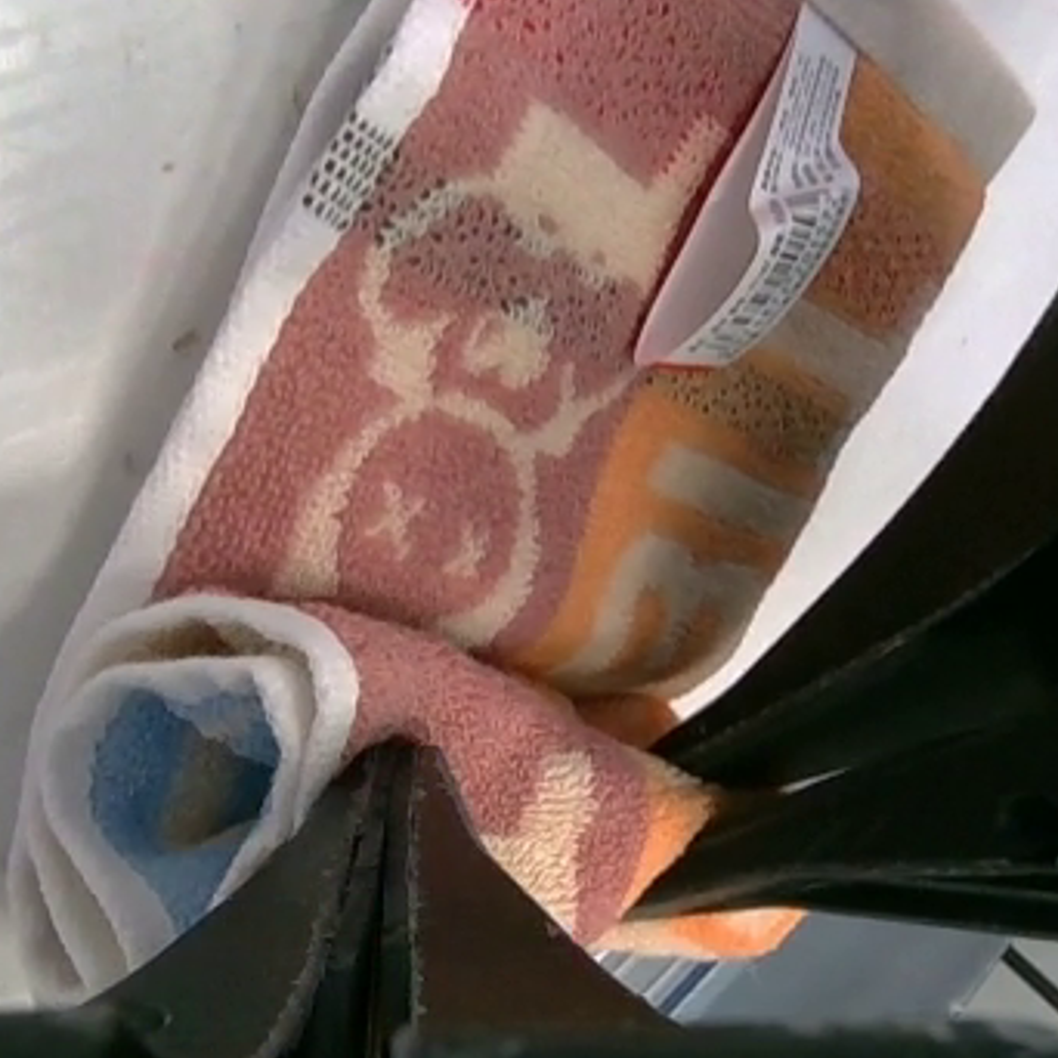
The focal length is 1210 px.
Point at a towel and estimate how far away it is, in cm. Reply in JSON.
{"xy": [425, 518], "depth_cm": 15.7}
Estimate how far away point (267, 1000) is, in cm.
7.5
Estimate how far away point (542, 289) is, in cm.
15.5
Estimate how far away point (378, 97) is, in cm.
13.1
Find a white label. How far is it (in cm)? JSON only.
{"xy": [808, 184], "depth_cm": 16.3}
